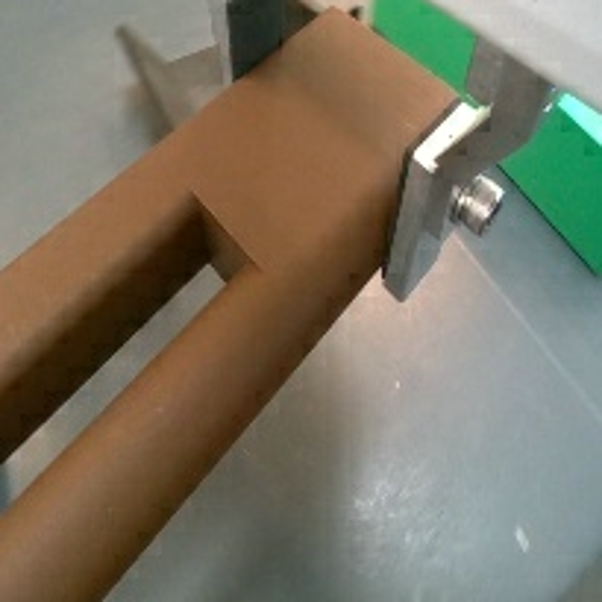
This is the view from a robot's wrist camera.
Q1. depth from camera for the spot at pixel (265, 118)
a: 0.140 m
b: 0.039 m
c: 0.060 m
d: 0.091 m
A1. a

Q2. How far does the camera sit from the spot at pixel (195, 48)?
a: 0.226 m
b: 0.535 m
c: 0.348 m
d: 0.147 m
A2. c

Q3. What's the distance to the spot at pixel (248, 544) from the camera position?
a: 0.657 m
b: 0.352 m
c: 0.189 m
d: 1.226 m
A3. c

